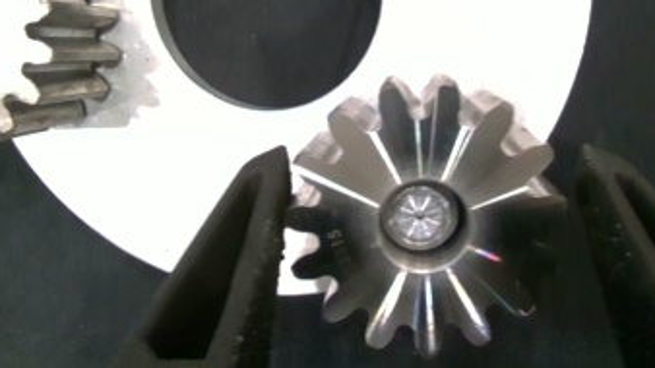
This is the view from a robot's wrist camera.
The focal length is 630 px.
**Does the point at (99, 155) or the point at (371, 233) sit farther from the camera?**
the point at (99, 155)

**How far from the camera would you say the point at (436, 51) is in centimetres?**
about 13.4 cm

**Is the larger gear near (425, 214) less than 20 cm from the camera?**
yes

